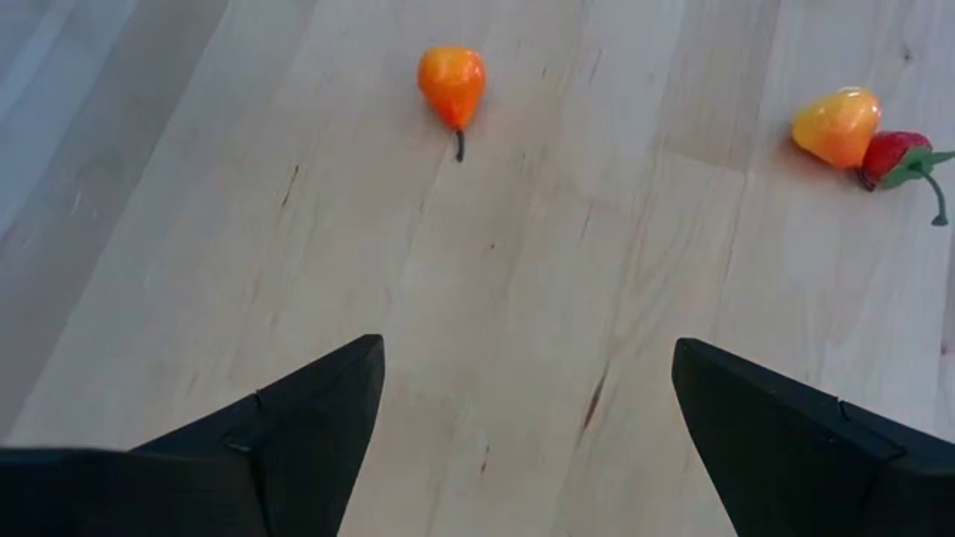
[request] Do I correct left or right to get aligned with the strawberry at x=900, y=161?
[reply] The strawberry at x=900, y=161 lies to the gripper's right.
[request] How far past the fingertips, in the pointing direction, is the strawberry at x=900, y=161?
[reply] Measured along the approach axis, the fingertips are short of the strawberry at x=900, y=161 by 12cm.
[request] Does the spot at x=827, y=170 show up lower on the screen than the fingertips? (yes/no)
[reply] No.
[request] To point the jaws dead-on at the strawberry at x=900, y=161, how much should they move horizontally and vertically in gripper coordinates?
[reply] The in-plane displacement from the gripper axis to the strawberry at x=900, y=161 amounts to 17cm right and 3cm up.
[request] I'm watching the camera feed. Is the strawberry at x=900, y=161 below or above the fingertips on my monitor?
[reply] The strawberry at x=900, y=161 appears above the fingertips in the image.
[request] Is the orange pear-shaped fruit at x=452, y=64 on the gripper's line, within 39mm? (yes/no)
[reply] No.
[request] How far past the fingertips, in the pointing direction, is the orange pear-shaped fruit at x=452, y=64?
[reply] In the pointing direction, the distance still to close between the jaws and the orange pear-shaped fruit at x=452, y=64 is 14cm.
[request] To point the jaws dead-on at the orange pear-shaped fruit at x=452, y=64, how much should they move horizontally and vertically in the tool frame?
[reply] The in-plane displacement from the gripper axis to the orange pear-shaped fruit at x=452, y=64 amounts to 2cm left and 7cm up.
